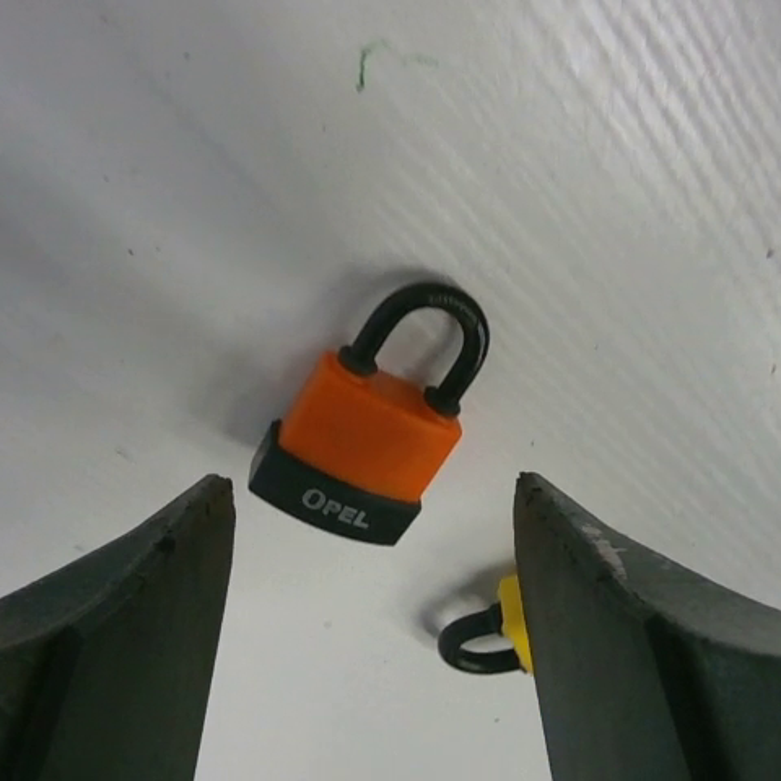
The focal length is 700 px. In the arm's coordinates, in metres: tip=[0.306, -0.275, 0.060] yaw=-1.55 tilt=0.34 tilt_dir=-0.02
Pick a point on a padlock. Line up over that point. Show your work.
Padlock: at (349, 459)
Spot straight below the gripper: (372, 400)
Error right in the image ~ -0.006 m
Error up in the image ~ -0.016 m
Image right, in the arm's axes = (cos(yaw), sin(yaw)) = (cos(-1.55), sin(-1.55)) = (0.021, -1.000)
Image up, in the arm's axes = (-sin(yaw), cos(yaw)) = (1.000, 0.021)
Move = error right * image right + error up * image up = -0.006 * (0.021, -1.000) + (-0.016) * (1.000, 0.021) = (-0.016, 0.006) m
New position = tip + move = (0.306, -0.275) + (-0.016, 0.006) = (0.290, -0.269) m
Length of the move = sqrt((-0.016)**2 + 0.006**2) = 0.017 m
Lined up before moving (within 0.02 m)? 0.017 < 0.02, so yes
